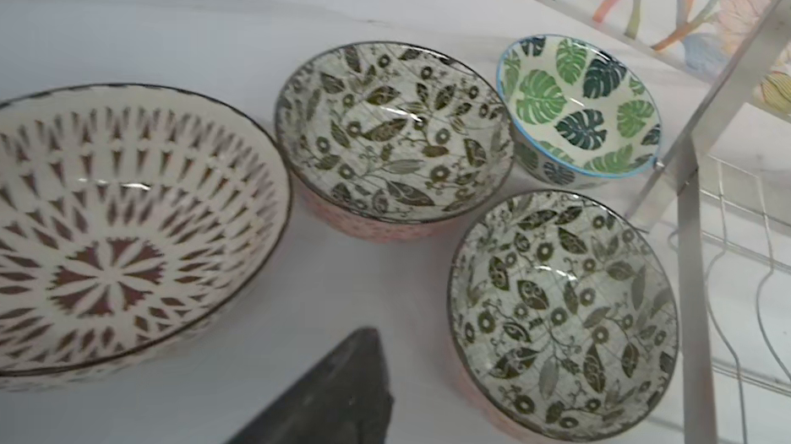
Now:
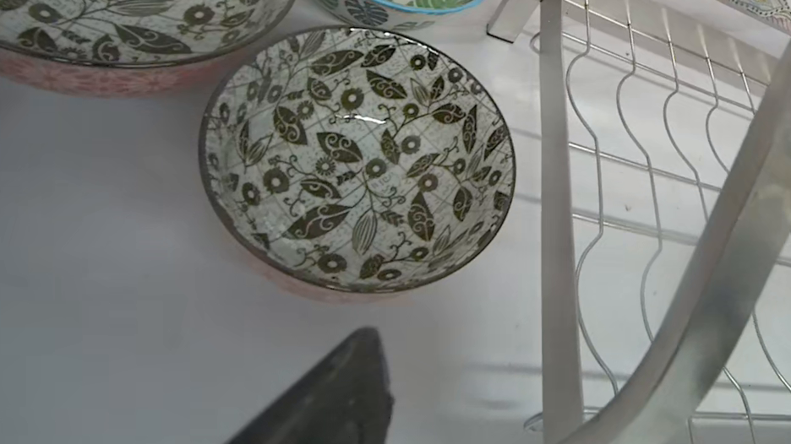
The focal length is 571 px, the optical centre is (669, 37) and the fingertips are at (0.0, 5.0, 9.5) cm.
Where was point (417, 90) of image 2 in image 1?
[595, 247]
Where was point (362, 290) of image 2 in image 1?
[551, 435]
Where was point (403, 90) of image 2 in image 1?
[584, 246]
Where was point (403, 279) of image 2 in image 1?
[582, 430]
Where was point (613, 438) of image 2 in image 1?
out of view
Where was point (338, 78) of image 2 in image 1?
[536, 233]
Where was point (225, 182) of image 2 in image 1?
[458, 322]
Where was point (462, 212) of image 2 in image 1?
[630, 368]
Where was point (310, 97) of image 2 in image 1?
[515, 249]
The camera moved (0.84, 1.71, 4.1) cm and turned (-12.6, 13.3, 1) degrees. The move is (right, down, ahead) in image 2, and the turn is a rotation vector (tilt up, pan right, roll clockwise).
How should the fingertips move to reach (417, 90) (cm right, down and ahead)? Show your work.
Match in image 1: (595, 247)
Lens distortion: small
Corrected for the turn = (595, 247) rotated by (12.6, -13.3, -1) degrees = (464, 123)
Shift in x = 464 - 417 = 47 px
Pixels from centre = 464 - 669 = -205 px
Depth = (focal length * move right - pixels from centre * move ahead) / shift = (571 * 0.84 - (-205) * 4.1) / 47 = (479.64 - (-840.5)) / 47 = 1320.14 / 47 = 28.1 cm
Right of the camera ~ -12.4 cm
Down from the camera ~ 2.4 cm
From the fingertips = (right, down, depth) - fingertips = (-12.4, 2.4, 28.1) - (0.0, 5.0, 9.5) = (-12.4, -2.6, 18.6) cm
Is that point where the fingertips would close? no
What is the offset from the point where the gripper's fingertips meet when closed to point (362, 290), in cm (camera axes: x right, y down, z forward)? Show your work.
Match in image 1: (551, 435)
Lens distortion: small
Corrected for the turn = (551, 435) rotated by (12.6, -13.3, -1) degrees = (432, 294)
Shift in x = 432 - 362 = 70 px
Pixels from centre = 432 - 669 = -237 px
Depth = (focal length * move right - pixels from centre * move ahead) / shift = (571 * 0.84 - (-237) * 4.1) / 70 = (479.64 - (-971.7)) / 70 = 1451.34 / 70 = 20.7 cm
Right of the camera ~ -11.1 cm
Down from the camera ~ 8.6 cm
From the fingertips = (right, down, depth) - fingertips = (-11.1, 8.6, 20.7) - (0.0, 5.0, 9.5) = (-11.1, 3.6, 11.2) cm
Is that point where the fingertips would close? no
